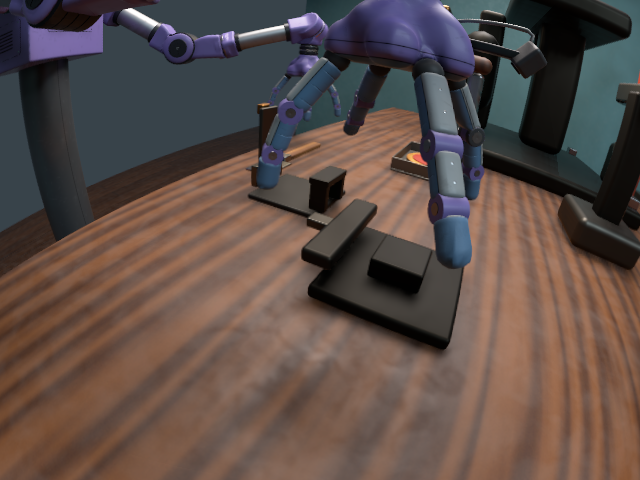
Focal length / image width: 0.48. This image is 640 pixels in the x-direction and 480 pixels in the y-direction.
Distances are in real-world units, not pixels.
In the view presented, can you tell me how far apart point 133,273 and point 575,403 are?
1.949 feet

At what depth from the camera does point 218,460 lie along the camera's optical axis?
196mm

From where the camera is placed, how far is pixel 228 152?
3284 millimetres

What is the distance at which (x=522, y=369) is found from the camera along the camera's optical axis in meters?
0.29

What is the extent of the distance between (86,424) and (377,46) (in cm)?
39.5

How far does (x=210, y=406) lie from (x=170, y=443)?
5.2cm

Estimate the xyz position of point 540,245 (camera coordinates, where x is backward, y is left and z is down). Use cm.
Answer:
(-54.5, -47.4, 1.2)

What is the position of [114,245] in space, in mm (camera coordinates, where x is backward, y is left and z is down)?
(-417, 328, 9)

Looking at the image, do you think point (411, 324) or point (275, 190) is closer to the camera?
point (411, 324)

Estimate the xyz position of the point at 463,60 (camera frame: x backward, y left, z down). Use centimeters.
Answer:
(-18.2, -10.5, -13.2)

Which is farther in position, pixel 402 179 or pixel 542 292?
pixel 402 179

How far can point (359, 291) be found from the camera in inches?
14.24

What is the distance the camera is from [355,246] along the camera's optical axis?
0.44 metres

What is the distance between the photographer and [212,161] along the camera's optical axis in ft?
9.87

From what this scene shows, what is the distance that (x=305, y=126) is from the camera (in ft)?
11.06

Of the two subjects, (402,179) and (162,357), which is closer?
(162,357)

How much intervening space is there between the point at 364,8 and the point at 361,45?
0.099 feet

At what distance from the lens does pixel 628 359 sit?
0.916 ft

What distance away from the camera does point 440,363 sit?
0.984ft

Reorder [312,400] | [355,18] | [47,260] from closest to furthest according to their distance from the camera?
[355,18] → [312,400] → [47,260]

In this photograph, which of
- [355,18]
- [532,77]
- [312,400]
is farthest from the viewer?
[532,77]

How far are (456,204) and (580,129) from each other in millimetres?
3110

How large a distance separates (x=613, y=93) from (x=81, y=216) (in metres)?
3.70
